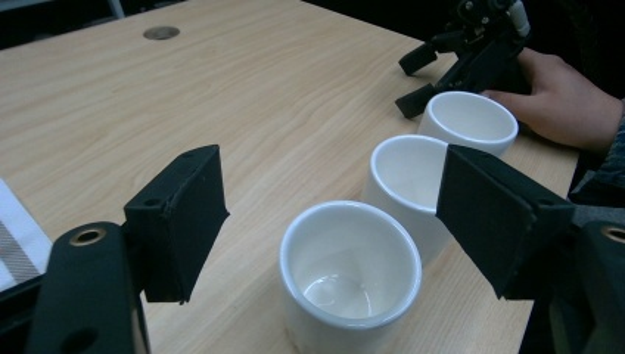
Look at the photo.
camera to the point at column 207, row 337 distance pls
18.1 centimeters
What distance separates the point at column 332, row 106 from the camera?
34.8 centimeters
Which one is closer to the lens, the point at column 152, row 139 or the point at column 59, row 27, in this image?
the point at column 152, row 139
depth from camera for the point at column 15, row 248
21.2 centimeters
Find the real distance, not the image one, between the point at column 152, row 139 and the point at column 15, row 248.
12.7 centimeters
